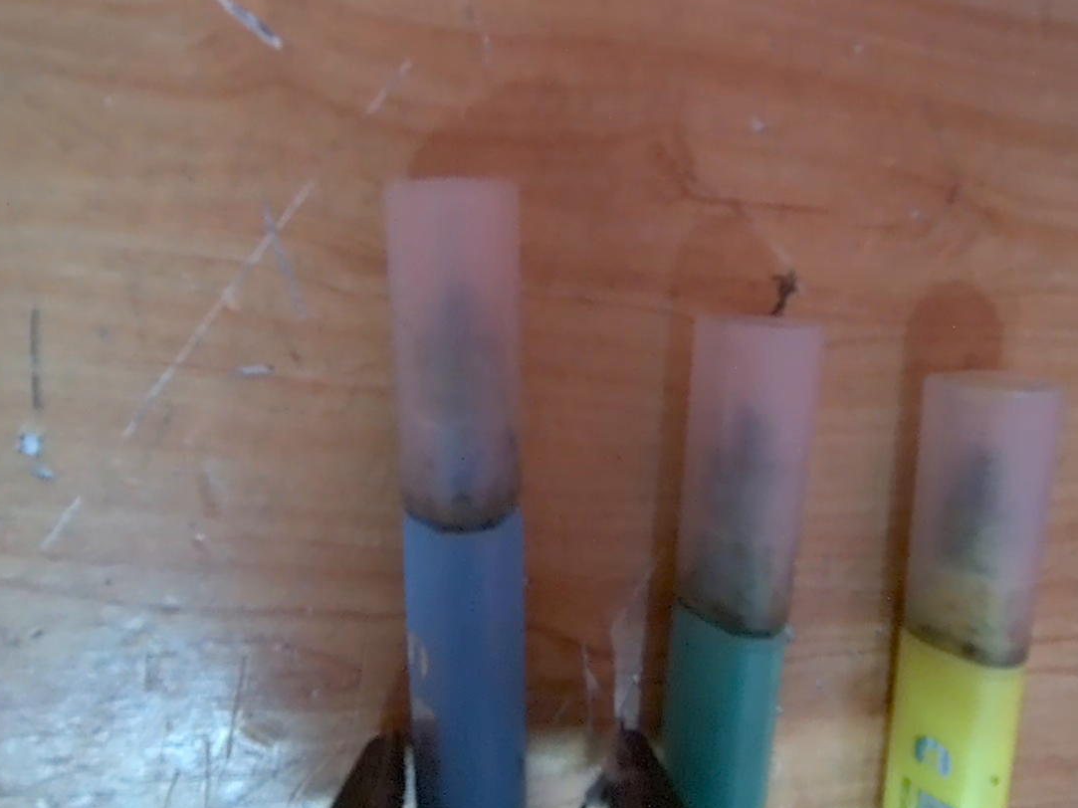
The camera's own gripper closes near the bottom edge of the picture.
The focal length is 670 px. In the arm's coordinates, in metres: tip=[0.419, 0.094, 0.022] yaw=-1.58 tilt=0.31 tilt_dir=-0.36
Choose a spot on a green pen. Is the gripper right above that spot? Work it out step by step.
Green pen: pixel (721, 716)
Going straight down, the gripper lands at: (499, 767)
Offset right in the picture ≈ 0.029 m
Offset up in the picture ≈ 0.010 m
Picture right, in the arm's axes = (cos(yaw), sin(yaw)) = (cos(-1.58), sin(-1.58)) = (-0.009, -1.000)
Picture up, in the arm's axes = (-sin(yaw), cos(yaw)) = (1.000, -0.009)
Move = offset right · picture right + offset up · picture up = 0.029 · (-0.009, -1.000) + 0.010 · (1.000, -0.009) = (0.010, -0.029) m
New position = tip + move = (0.419, 0.094) + (0.010, -0.029) = (0.429, 0.065) m
Distance to move = √(0.010² + (-0.029)²) = 0.031 m
Lined up (within 0.02 m)? 0.031 ≥ 0.02, so no
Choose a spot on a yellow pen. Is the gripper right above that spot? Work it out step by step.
Yellow pen: pixel (940, 791)
Going straight down, the gripper lands at: (499, 767)
Offset right in the picture ≈ 0.063 m
Offset up in the picture ≈ -0.004 m
Picture right, in the arm's axes = (cos(yaw), sin(yaw)) = (cos(-1.58), sin(-1.58)) = (-0.009, -1.000)
Picture up, in the arm's axes = (-sin(yaw), cos(yaw)) = (1.000, -0.009)
Move = offset right · picture right + offset up · picture up = 0.063 · (-0.009, -1.000) + (-0.004) · (1.000, -0.009) = (-0.005, -0.063) m
New position = tip + move = (0.419, 0.094) + (-0.005, -0.063) = (0.414, 0.031) m
Distance to move = √((-0.005)² + (-0.063)²) = 0.063 m
Lined up (within 0.02 m)? 0.063 ≥ 0.02, so no
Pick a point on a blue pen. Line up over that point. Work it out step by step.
Blue pen: pixel (467, 687)
Going straight down, the gripper lands at: (499, 767)
Offset right in the picture ≈ -0.005 m
Offset up in the picture ≈ 0.018 m
Picture right, in the arm's axes = (cos(yaw), sin(yaw)) = (cos(-1.58), sin(-1.58)) = (-0.009, -1.000)
Picture up, in the arm's axes = (-sin(yaw), cos(yaw)) = (1.000, -0.009)
Move = offset right · picture right + offset up · picture up = -0.005 · (-0.009, -1.000) + 0.018 · (1.000, -0.009) = (0.018, 0.005) m
New position = tip + move = (0.419, 0.094) + (0.018, 0.005) = (0.437, 0.099) m
Distance to move = √(0.018² + 0.005²) = 0.019 m
Lined up before the move (within 0.02 m)? 0.019 < 0.02, so yes
